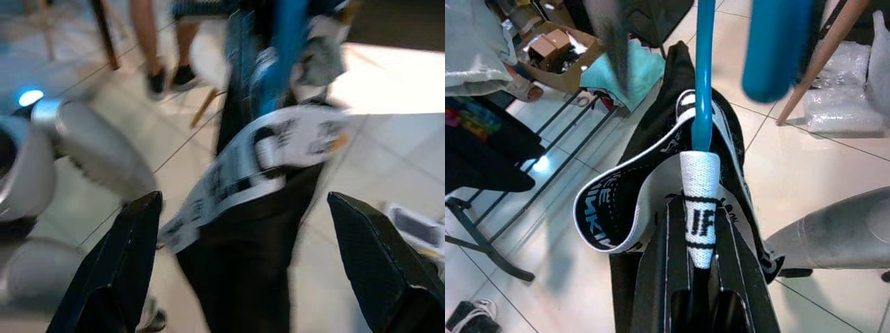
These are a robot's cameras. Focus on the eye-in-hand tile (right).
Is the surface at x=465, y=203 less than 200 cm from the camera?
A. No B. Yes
B. Yes
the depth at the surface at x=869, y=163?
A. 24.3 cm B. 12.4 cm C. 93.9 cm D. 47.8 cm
C. 93.9 cm
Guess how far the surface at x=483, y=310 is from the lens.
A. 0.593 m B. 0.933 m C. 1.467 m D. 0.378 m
B. 0.933 m
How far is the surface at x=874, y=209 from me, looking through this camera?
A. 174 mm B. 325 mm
B. 325 mm
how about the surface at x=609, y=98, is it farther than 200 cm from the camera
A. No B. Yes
A. No
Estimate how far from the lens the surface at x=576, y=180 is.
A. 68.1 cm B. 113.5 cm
B. 113.5 cm
